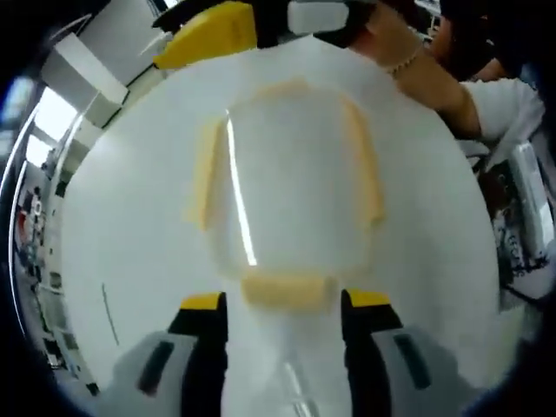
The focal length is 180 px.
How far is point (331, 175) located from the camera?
156mm

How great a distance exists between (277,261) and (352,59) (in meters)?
0.304

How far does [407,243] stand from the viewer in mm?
127

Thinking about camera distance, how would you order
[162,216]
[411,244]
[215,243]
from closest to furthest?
[411,244] < [215,243] < [162,216]

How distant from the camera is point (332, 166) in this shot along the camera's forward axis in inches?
6.21

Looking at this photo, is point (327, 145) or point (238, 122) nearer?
point (327, 145)

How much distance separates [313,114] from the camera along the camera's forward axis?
0.585 feet

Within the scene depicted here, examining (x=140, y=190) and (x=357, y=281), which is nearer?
(x=357, y=281)

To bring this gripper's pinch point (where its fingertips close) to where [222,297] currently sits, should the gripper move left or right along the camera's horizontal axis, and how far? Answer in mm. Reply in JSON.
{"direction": "left", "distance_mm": 32}

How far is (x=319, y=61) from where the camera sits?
20.8 cm

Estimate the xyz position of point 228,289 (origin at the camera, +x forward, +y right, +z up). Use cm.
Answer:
(14.5, -4.8, -7.2)

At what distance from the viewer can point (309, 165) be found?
16.2cm

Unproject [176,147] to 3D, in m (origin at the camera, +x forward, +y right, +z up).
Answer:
(0.207, -0.142, 0.082)

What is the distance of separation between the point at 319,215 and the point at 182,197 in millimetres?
145

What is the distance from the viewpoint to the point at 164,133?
0.225 meters

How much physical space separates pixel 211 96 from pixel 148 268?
0.825ft

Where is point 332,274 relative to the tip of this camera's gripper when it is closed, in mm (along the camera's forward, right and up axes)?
(10, 42, -1)

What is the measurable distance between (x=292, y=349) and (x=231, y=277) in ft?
0.275

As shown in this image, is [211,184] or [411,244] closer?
[411,244]

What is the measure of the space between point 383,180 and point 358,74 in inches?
6.59

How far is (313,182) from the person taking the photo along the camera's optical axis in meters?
0.157

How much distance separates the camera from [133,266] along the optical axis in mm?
173

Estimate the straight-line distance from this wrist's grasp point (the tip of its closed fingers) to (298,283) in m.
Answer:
0.022

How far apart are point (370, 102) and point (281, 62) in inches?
6.11

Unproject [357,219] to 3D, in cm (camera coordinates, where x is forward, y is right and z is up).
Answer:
(14.2, 6.2, -0.9)

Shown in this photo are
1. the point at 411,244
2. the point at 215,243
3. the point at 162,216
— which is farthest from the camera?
the point at 162,216

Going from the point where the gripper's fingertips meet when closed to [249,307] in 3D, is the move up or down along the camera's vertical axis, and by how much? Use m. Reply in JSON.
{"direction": "down", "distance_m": 0.034}
